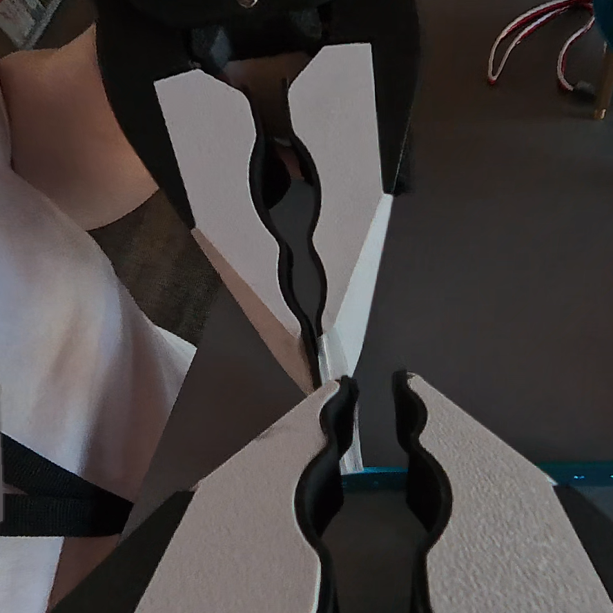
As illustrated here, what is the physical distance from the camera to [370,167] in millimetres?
171

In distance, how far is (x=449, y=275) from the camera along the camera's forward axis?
23.4cm

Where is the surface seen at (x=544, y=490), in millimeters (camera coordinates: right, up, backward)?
(40, -31, -85)

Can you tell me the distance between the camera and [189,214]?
0.177m

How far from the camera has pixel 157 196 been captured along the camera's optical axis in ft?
6.218

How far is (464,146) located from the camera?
0.267 m

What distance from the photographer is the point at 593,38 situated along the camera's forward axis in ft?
0.907

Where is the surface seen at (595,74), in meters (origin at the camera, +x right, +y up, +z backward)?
(0.133, 0.102, -0.266)

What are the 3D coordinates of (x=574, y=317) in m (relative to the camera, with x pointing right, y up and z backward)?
(0.104, -0.005, -0.207)

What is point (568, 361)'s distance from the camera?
19.9 cm

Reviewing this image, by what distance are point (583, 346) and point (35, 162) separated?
0.300 m

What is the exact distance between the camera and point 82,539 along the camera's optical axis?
0.226 m

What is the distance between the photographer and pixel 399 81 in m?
0.172
